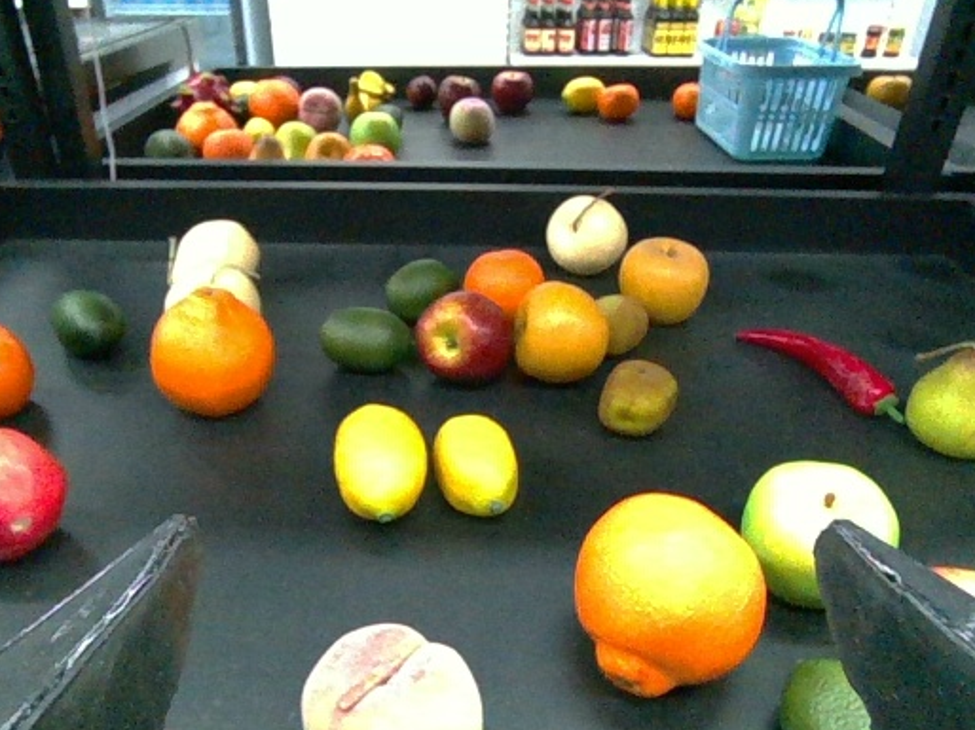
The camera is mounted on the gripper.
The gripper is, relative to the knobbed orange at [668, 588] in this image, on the left.
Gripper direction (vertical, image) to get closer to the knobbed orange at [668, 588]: down.
